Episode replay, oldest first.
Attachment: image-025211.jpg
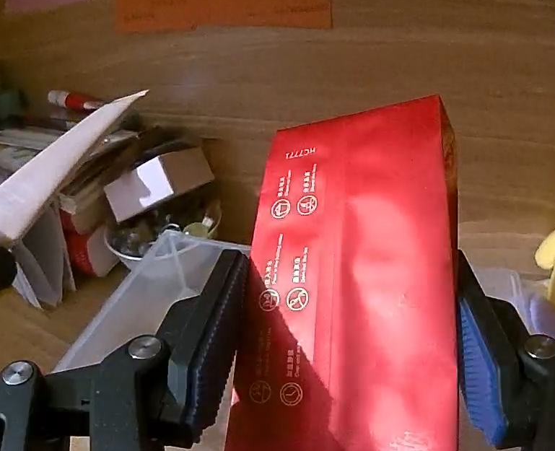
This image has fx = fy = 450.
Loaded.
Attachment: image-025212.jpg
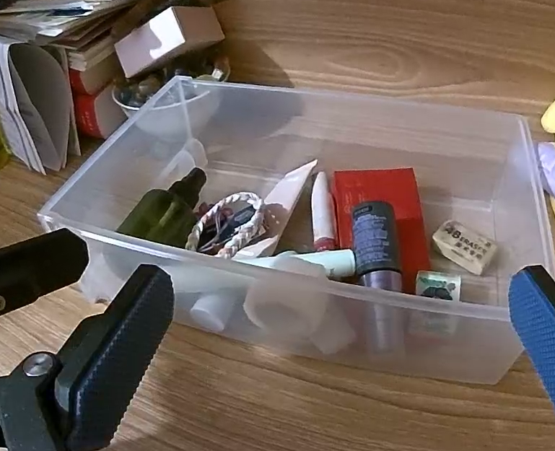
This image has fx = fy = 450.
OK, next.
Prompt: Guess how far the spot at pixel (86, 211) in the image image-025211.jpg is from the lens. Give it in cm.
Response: 37.3cm

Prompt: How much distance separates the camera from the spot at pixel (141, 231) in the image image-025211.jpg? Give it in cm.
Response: 36.6cm

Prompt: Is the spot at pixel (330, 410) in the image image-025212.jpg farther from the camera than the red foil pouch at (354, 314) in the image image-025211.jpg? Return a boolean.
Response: True

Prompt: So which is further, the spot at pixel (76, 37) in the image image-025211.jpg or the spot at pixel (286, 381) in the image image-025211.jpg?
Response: The spot at pixel (76, 37) in the image image-025211.jpg

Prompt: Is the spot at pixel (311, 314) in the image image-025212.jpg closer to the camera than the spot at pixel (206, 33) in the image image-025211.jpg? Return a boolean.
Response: True

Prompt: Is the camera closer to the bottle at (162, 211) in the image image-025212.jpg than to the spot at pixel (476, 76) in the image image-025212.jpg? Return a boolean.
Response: True

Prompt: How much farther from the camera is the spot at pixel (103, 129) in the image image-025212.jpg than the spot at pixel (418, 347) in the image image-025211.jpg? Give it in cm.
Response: 29.6cm

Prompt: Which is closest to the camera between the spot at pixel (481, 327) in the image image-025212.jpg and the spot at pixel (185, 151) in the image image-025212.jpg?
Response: The spot at pixel (481, 327) in the image image-025212.jpg

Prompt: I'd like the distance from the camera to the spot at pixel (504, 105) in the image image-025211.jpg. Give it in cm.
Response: 28.5cm

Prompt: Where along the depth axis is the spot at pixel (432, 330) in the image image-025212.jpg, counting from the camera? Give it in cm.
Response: 17.9cm

